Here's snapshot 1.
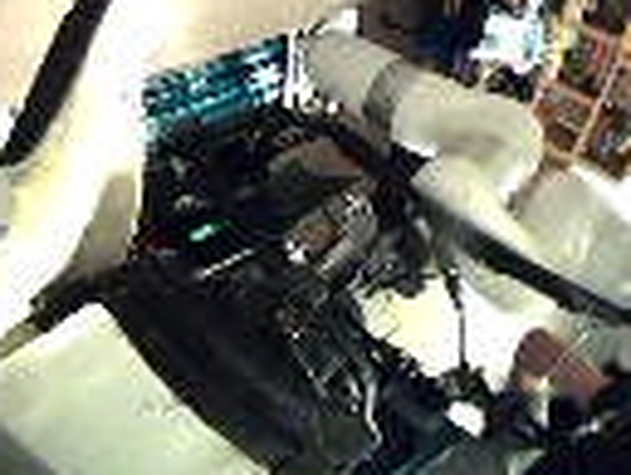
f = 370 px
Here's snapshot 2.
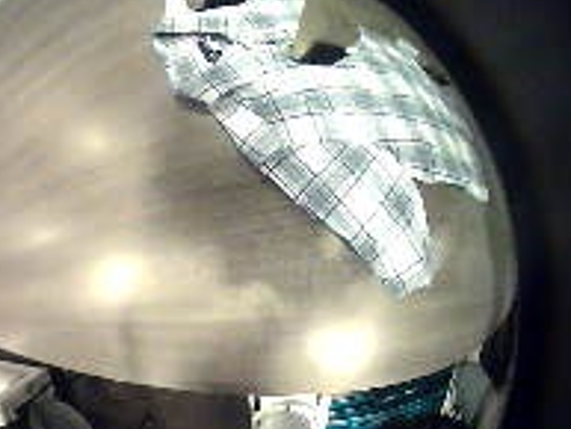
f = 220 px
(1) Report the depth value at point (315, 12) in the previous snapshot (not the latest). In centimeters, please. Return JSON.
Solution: {"answer_cm": 33.1}
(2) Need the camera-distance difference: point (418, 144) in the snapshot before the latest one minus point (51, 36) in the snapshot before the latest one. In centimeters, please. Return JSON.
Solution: {"answer_cm": 25.5}
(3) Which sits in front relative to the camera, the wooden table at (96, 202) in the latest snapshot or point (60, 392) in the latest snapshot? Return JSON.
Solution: {"answer": "wooden table at (96, 202) in the latest snapshot"}
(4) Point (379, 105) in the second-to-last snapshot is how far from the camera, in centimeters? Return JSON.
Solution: {"answer_cm": 43.8}
